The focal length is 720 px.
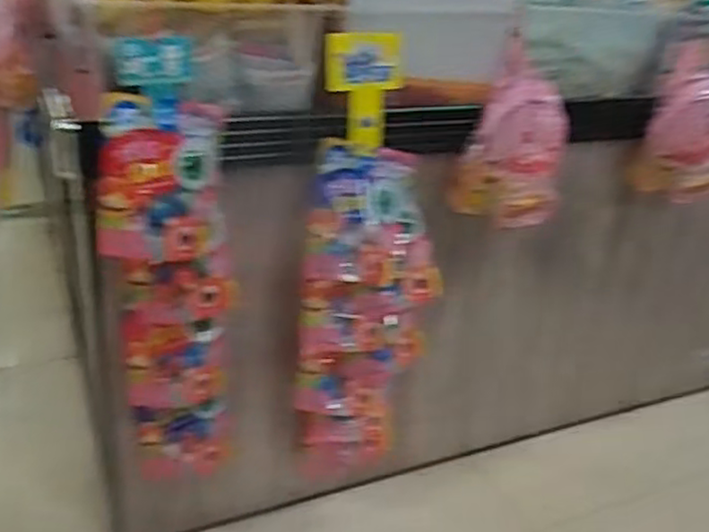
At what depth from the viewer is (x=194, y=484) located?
118.8cm

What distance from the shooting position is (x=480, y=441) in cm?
141.4

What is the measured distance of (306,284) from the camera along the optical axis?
979mm

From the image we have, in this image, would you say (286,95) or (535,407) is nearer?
(286,95)

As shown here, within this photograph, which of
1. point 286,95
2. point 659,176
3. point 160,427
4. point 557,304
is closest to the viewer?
point 286,95

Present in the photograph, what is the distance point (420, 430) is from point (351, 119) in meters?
0.658

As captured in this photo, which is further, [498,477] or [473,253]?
[498,477]

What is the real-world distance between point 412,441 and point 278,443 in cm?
28.4

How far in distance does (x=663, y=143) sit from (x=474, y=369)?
510 mm

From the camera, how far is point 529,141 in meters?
1.014

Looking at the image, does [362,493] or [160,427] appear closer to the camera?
[160,427]

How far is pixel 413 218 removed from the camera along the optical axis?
40.35 inches

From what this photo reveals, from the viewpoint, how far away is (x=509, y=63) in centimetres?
103.1

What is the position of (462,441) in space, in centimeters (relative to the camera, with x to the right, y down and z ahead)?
(21.1, 34.4, 140.2)

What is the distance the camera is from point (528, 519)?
1309 millimetres

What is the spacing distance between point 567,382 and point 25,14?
121.7 cm

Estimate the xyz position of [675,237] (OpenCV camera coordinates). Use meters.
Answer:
(0.612, -0.054, 1.365)

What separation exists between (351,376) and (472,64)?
1.608 ft

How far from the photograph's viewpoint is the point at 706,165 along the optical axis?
1.151 m

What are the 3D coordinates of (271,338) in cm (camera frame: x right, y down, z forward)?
(-13.1, 11.5, 112.2)

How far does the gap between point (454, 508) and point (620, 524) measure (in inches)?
11.48

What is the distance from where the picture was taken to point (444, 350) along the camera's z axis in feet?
4.256

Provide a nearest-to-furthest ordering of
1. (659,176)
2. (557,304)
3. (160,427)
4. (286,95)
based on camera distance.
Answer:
(286,95) → (160,427) → (659,176) → (557,304)
